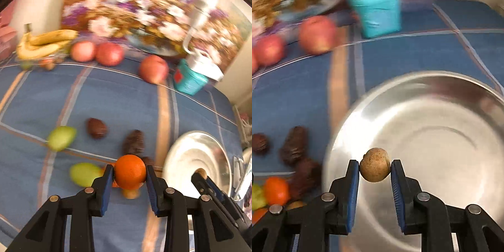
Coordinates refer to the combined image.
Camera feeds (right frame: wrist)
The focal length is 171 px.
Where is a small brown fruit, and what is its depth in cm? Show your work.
Pixel: (375, 165)
Edges: (375, 147), (375, 182)
Size in the image = 182 - 147 = 35 px
Real size ≈ 2.5 cm
Depth = focal length * real size / size in the image = 171 * 2.5 / 35 = 12.2 cm
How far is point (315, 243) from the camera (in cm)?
4.7
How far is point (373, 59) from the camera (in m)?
0.251
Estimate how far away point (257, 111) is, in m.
0.264
